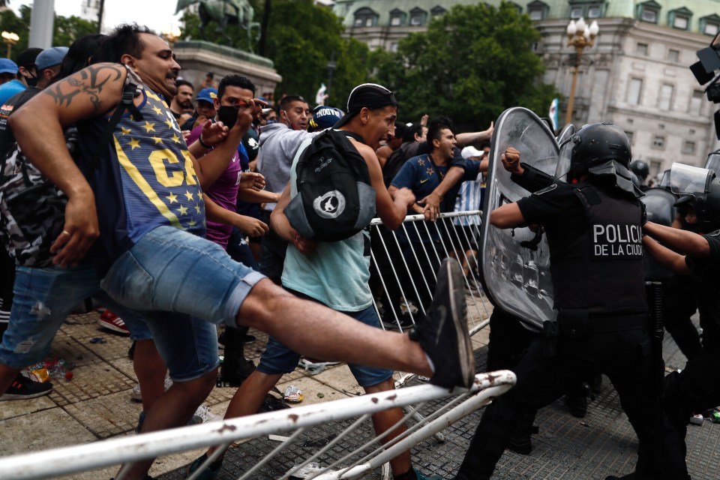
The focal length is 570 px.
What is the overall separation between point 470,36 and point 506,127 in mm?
46509

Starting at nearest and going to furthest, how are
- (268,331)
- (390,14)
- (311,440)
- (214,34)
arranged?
(268,331)
(311,440)
(214,34)
(390,14)

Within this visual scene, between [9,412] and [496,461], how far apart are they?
2.80 meters

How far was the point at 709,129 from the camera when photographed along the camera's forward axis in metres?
54.0

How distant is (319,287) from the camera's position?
2.87 metres

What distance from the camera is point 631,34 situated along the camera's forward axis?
53969mm

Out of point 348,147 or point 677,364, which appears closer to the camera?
point 348,147

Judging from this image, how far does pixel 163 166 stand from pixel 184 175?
99 millimetres

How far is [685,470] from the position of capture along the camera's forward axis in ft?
9.55

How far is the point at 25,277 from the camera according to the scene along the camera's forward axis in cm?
233

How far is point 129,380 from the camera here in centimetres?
400

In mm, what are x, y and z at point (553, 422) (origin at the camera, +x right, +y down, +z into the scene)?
(1440, 1357, 4254)

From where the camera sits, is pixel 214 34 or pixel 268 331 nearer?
pixel 268 331

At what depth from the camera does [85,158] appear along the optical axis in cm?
215

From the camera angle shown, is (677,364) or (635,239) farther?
(677,364)

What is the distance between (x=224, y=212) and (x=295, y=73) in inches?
1409

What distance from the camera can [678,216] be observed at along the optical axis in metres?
3.89

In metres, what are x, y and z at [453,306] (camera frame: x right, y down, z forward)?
(0.28, 0.20, 1.69)

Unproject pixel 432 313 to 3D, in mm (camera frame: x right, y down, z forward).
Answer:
(221, 225, 1746)

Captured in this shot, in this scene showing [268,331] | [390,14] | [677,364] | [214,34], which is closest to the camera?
[268,331]

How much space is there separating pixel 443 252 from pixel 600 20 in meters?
58.5

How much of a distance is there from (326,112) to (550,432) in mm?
3057

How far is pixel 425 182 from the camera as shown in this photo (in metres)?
5.70
